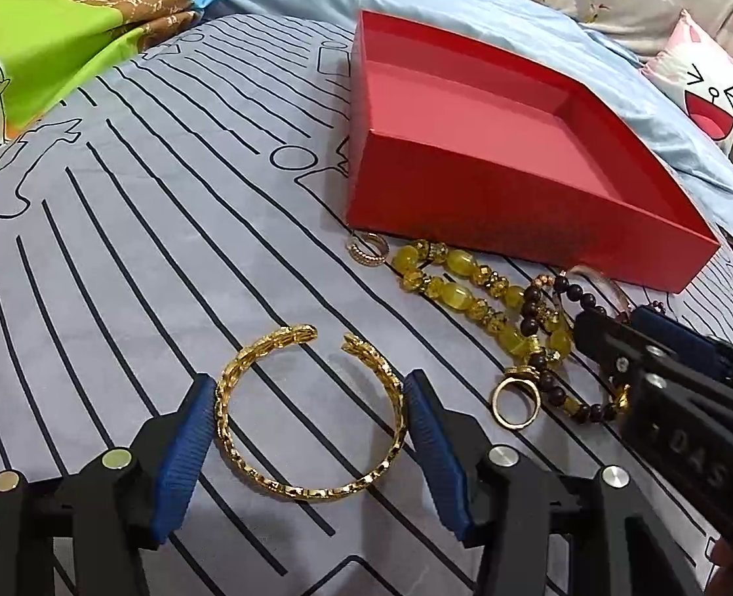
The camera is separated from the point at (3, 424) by 9 cm.
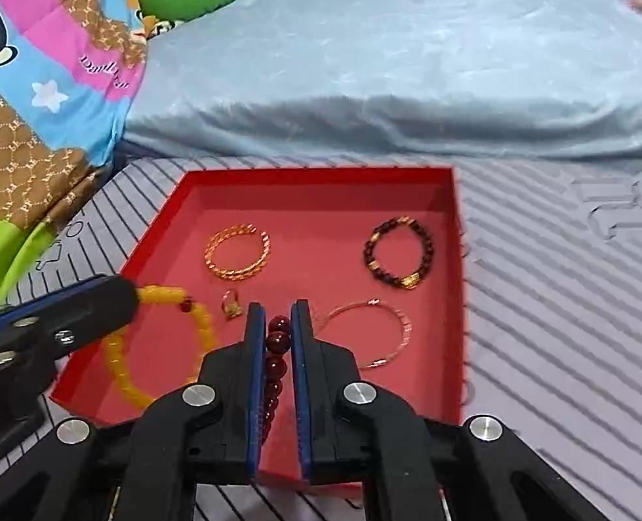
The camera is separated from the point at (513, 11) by 62 cm.
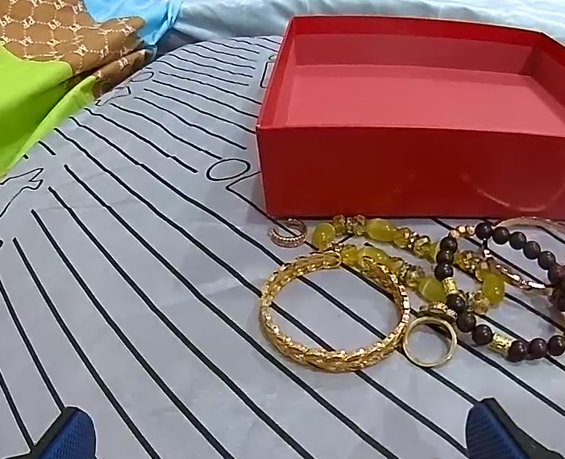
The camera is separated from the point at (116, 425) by 14 cm.
